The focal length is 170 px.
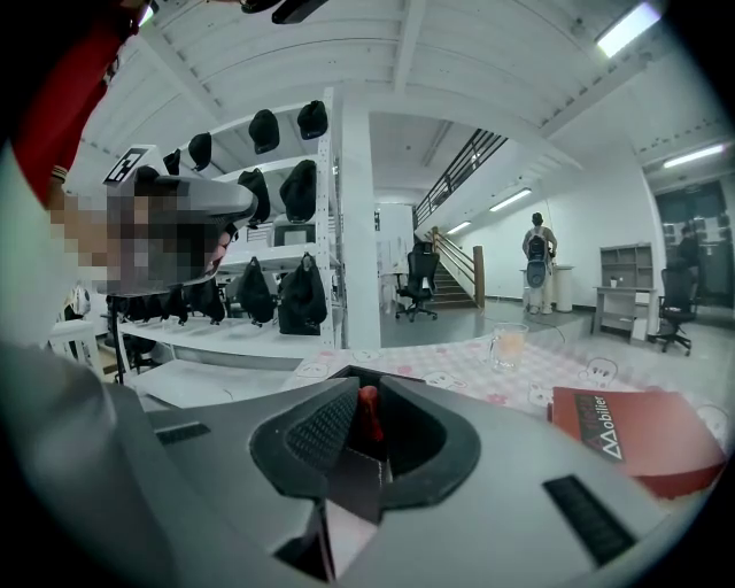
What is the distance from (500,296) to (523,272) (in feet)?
4.31

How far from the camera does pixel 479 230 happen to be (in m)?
4.49

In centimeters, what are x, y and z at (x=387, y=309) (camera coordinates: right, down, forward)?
(37.2, 37.3, 360.4)

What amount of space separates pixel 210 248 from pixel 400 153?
17.496 ft

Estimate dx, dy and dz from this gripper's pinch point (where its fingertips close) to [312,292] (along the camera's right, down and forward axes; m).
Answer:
(-0.202, -0.051, 0.511)

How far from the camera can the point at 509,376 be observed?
289 mm

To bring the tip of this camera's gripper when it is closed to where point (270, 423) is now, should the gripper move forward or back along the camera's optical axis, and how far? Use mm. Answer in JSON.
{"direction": "back", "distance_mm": 59}

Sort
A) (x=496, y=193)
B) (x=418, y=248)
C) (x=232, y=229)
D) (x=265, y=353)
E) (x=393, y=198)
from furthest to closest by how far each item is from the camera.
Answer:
(x=393, y=198), (x=496, y=193), (x=418, y=248), (x=265, y=353), (x=232, y=229)

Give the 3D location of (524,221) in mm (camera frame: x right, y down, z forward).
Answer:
(3434, -1575, 2934)

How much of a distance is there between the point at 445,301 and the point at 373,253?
296.8 centimetres

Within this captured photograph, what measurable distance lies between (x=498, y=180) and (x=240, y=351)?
4.79 m

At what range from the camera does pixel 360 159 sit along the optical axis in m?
1.08

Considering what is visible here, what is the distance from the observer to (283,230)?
857 millimetres

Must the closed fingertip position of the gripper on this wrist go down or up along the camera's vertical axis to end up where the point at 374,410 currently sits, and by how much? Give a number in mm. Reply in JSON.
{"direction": "down", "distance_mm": 22}

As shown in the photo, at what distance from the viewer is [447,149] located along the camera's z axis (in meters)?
3.54

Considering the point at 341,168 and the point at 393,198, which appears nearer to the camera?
the point at 341,168

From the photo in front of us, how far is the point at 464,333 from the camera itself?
1.90 metres

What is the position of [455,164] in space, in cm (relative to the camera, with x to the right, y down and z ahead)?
(234.4, -348.8, 384.0)

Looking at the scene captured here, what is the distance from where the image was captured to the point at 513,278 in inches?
136.42

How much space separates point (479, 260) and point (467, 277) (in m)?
0.73

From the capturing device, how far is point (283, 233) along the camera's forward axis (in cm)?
85.9

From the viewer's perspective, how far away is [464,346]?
1.597ft

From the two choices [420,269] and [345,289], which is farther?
[420,269]

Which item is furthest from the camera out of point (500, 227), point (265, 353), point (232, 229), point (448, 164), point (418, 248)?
point (448, 164)

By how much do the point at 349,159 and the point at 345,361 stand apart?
4.304ft

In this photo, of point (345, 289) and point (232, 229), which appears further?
point (345, 289)

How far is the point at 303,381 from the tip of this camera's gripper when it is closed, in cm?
31.1
